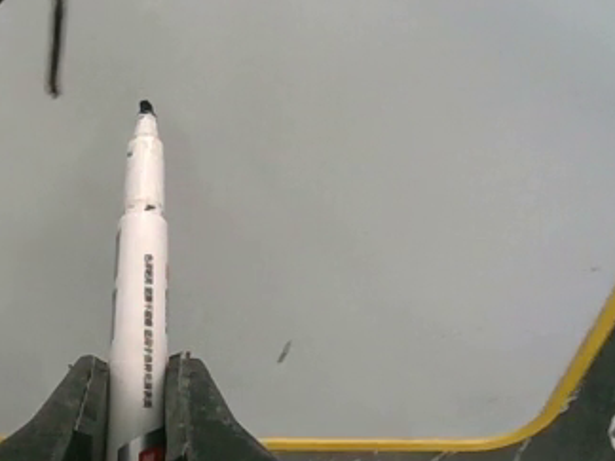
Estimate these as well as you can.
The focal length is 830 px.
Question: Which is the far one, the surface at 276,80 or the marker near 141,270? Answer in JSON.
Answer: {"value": "surface at 276,80"}

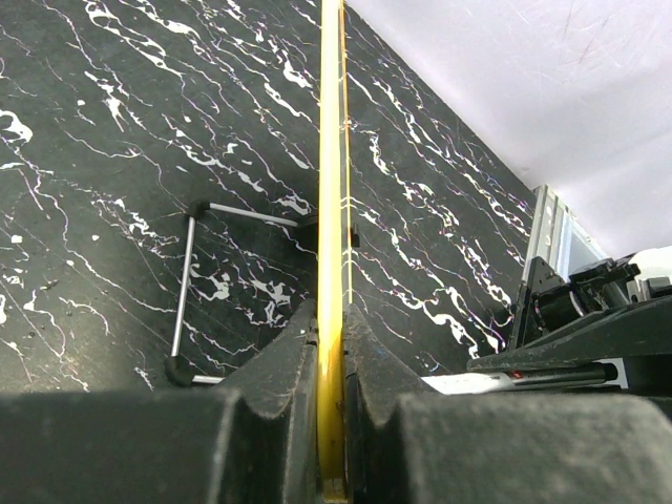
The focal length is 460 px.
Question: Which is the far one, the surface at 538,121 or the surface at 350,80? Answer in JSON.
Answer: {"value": "surface at 538,121"}

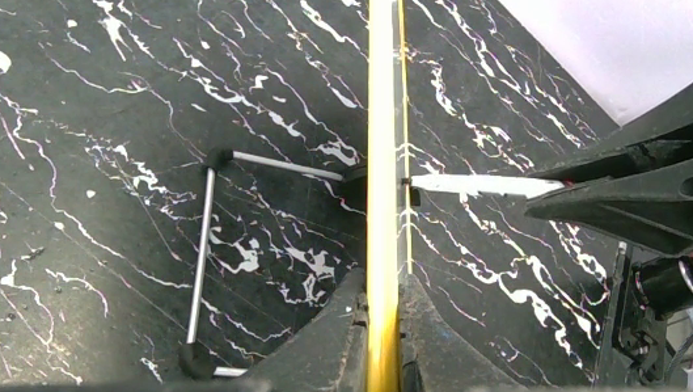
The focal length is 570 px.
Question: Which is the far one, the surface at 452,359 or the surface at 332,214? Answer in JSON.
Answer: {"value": "surface at 332,214"}

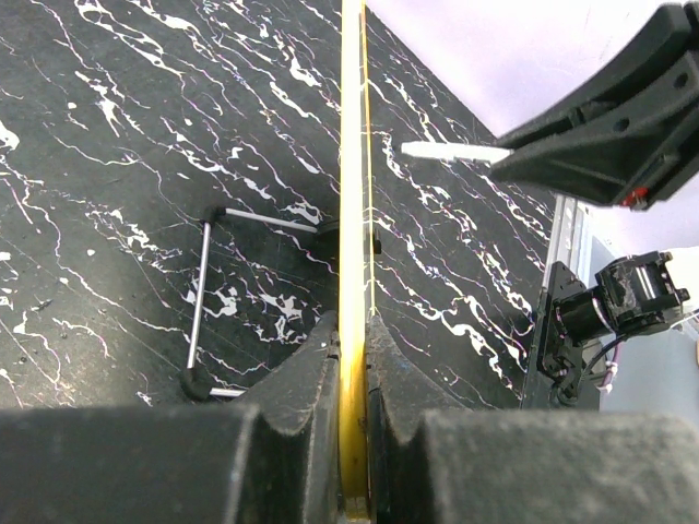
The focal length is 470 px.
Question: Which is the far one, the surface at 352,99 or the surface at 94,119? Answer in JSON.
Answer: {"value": "surface at 94,119"}

